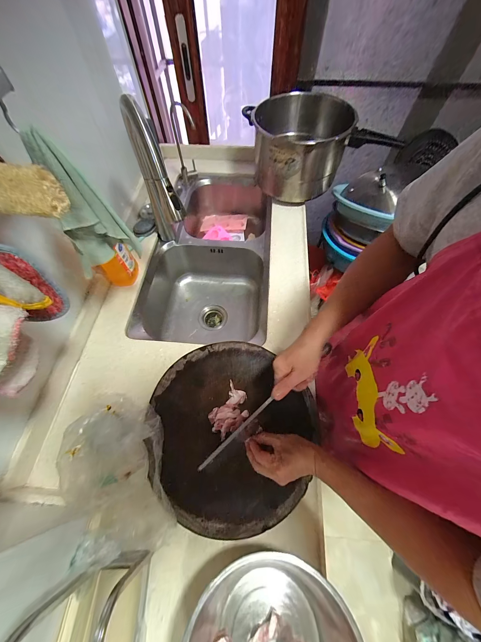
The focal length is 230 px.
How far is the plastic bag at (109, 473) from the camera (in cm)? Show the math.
Edge pixels: (110, 399), (133, 551)
True size ≈ 28.4 cm
Apparent size = √((133 − 110)² + (551 − 399)²) = 154 px
Distance = focal length × true size / apparent size = 230 × 28.4 / 154 = 42.4 cm
